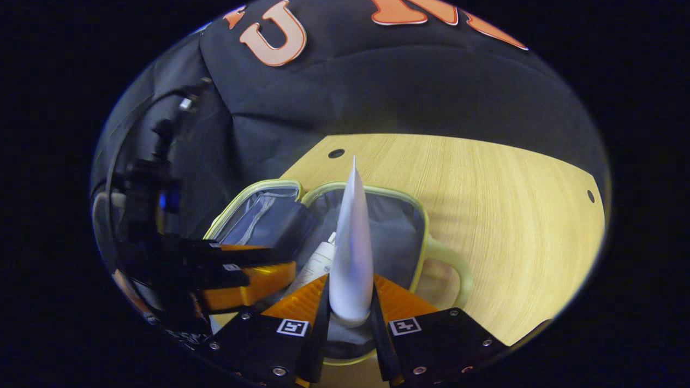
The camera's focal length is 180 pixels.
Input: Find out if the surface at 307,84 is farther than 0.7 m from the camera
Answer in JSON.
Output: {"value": false}
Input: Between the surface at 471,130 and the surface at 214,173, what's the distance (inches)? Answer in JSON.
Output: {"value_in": 36.2}
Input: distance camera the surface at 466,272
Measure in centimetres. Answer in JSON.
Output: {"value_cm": 18.1}
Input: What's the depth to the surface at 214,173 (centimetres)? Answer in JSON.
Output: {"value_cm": 59.7}
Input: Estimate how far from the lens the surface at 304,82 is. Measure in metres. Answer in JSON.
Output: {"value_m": 0.415}
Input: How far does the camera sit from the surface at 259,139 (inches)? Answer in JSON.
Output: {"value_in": 26.5}
